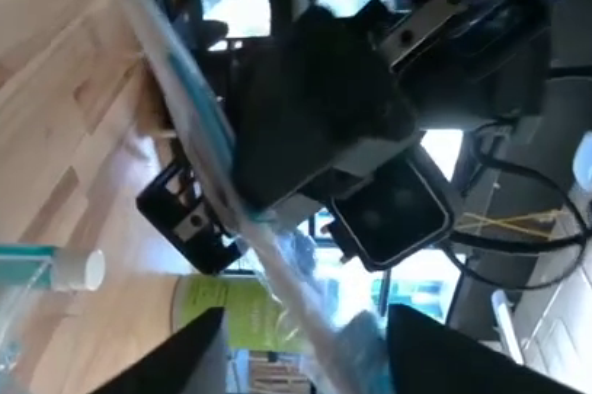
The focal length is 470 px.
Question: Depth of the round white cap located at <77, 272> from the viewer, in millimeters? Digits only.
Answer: 243

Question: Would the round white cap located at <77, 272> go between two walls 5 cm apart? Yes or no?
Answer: yes

